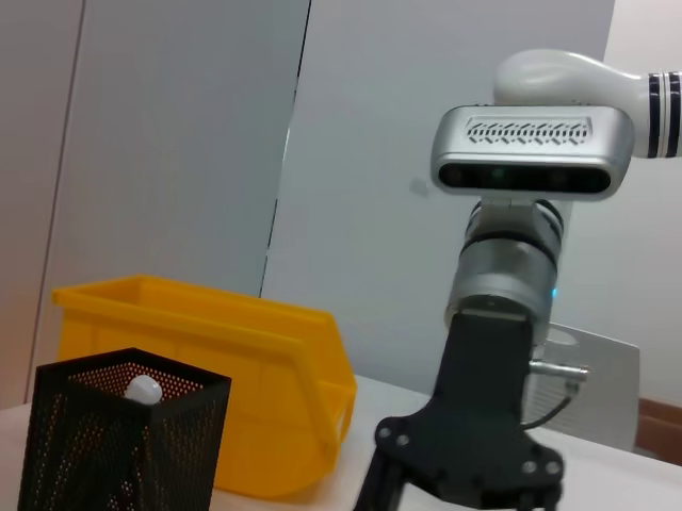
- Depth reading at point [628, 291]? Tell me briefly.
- Close to 264.9 centimetres.
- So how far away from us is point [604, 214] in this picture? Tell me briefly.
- Somewhere near 262.4 centimetres.
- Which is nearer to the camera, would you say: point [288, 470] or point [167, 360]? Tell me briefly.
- Point [167, 360] is closest.
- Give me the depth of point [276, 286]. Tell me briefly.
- Roughly 95.5 centimetres.
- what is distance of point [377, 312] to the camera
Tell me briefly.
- I'd estimate 92.9 centimetres.
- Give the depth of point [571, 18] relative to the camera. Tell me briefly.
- Close to 86.2 centimetres.
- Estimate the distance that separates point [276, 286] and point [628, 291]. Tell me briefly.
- Roughly 212.2 centimetres in a straight line.
